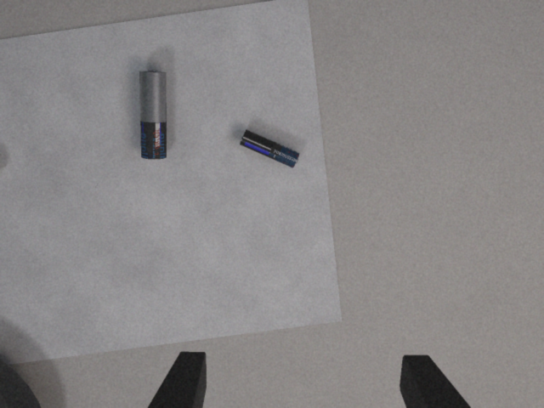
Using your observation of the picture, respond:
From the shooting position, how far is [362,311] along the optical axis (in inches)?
18.75

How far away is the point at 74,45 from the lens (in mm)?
402

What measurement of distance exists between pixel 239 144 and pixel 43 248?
202 millimetres

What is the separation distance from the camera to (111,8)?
15.61 inches

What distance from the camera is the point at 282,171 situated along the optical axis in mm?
435

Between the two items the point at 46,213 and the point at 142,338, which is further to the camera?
the point at 142,338

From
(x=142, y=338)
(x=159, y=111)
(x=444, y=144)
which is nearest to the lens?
(x=159, y=111)

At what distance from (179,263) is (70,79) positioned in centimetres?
18.4

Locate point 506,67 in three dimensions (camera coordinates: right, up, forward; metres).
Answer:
(0.196, 0.114, 0.415)

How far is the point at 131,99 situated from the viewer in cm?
41.5

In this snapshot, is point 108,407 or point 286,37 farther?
point 108,407

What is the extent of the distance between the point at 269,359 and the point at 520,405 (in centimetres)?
26.5

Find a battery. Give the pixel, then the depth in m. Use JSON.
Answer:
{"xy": [269, 149], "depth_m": 0.415}

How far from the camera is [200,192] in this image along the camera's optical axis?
43.9 centimetres

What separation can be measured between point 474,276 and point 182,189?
0.284 m

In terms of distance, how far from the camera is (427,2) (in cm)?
40.0

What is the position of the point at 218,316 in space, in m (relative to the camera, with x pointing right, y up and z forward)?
(-0.051, -0.107, 0.473)

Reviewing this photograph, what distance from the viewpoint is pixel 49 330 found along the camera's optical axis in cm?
47.3
